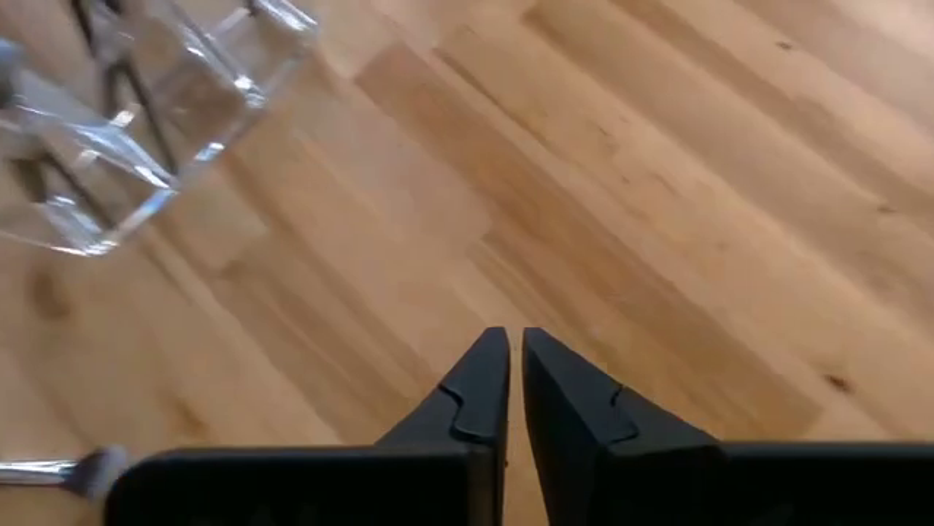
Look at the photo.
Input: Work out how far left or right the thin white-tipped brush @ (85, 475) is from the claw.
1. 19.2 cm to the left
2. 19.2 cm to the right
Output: 1. 19.2 cm to the left
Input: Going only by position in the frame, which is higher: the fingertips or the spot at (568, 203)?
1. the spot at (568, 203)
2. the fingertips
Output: 1. the spot at (568, 203)
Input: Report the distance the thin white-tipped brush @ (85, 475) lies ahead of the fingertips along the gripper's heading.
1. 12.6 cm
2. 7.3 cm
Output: 2. 7.3 cm
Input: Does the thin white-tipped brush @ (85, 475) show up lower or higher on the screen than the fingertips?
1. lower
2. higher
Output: 1. lower
